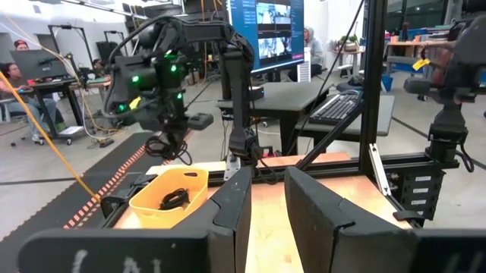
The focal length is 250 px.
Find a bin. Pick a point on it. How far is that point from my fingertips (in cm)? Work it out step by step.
Where the fingertips would meet: at (267, 181), depth ≈ 11.0 cm
Bin: at (156, 199), depth ≈ 68.0 cm
Forward = object depth - fingertip depth = 68.0 - 11.0 = 57.0 cm
Right of the fingertips ≈ -25.6 cm
Down from the fingertips ≈ 14.9 cm
Distance = sqrt(forward^2 + right^2 + down^2) = sqrt(57.0^2 + (-25.6)^2 + 14.9^2) = 64.2 cm
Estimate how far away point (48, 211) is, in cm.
214.3
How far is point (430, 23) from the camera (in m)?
4.666
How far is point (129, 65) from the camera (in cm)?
43.4
